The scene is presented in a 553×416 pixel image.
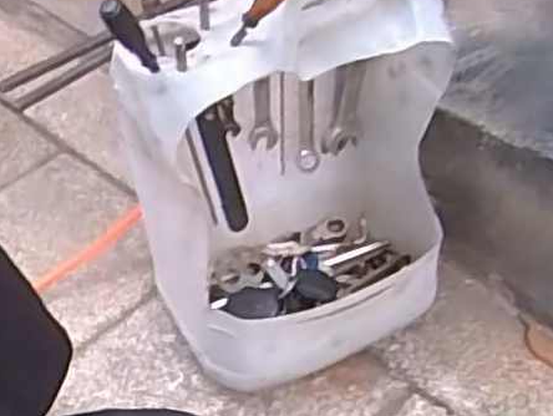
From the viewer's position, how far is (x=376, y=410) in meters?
0.730

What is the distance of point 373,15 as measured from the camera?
62.2cm

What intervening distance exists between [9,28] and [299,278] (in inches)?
25.41

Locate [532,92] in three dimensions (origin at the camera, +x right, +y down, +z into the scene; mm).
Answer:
(217, -98, 746)

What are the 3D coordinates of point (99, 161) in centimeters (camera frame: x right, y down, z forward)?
(-20.5, -5.4, 97.7)

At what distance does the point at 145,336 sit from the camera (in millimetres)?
791

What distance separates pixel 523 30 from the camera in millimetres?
814

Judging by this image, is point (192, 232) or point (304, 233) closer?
point (192, 232)

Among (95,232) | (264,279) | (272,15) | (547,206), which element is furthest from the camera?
(95,232)

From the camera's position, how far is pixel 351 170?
32.37 inches

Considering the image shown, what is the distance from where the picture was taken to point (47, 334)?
587mm

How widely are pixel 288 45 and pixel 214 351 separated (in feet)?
0.862

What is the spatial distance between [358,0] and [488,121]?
0.166 meters

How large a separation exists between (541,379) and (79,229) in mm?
474

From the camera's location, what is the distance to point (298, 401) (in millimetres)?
738

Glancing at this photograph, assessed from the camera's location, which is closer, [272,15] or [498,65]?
[272,15]

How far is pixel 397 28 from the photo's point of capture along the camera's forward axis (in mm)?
607

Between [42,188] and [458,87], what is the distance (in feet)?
1.522

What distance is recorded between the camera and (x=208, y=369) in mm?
716

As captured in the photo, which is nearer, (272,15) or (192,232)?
(272,15)

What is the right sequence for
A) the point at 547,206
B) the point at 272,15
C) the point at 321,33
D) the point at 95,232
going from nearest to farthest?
the point at 272,15
the point at 321,33
the point at 547,206
the point at 95,232

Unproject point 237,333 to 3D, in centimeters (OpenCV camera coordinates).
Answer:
(-3.1, 9.8, 66.7)

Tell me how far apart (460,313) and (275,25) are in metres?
0.375
